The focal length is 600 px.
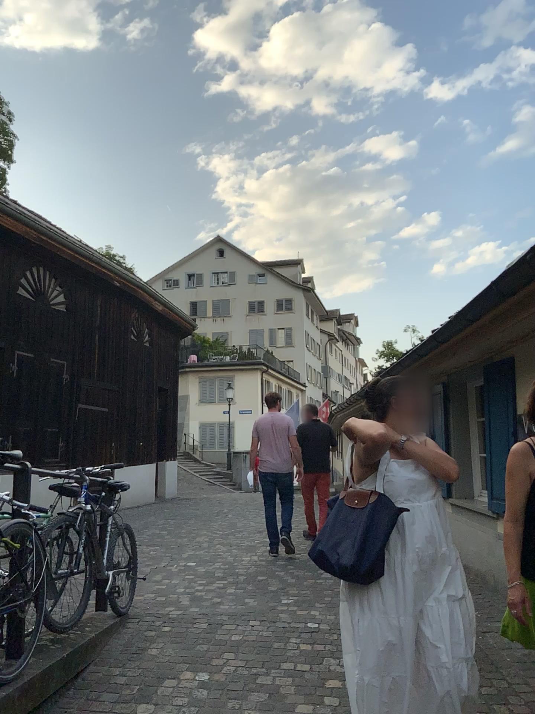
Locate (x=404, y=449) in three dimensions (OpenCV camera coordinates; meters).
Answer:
(0.55, 0.38, 2.40)

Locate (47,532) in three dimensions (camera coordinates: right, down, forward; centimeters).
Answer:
(-124, 100, 335)

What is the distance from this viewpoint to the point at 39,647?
3160 mm

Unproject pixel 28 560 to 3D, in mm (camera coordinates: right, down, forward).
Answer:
(-1205, 1029, 2982)

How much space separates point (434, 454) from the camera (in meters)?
2.42

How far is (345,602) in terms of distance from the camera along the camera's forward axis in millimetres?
2324

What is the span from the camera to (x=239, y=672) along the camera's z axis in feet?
11.5

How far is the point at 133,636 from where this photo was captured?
4039 millimetres

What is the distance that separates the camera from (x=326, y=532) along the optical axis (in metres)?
2.41

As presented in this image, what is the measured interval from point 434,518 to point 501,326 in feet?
8.55

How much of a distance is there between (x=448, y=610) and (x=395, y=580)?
0.25m

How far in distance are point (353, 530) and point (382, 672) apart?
53 cm

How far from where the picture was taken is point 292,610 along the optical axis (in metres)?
4.53

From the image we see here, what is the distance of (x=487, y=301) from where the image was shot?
13.8ft

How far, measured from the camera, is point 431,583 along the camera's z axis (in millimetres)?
2334
